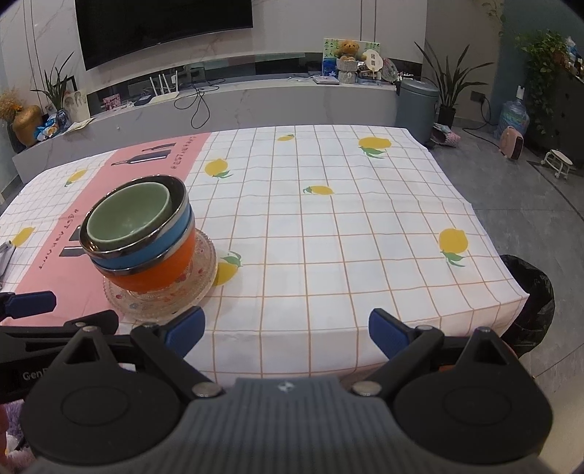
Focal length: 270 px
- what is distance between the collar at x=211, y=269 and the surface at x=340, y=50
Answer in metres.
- not in view
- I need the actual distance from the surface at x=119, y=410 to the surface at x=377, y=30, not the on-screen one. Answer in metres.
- roughly 2.00 meters
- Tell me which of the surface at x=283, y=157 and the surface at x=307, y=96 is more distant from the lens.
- the surface at x=307, y=96
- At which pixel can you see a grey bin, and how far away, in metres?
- x=418, y=106, 1.27 meters
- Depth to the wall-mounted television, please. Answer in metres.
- roughly 1.14 meters
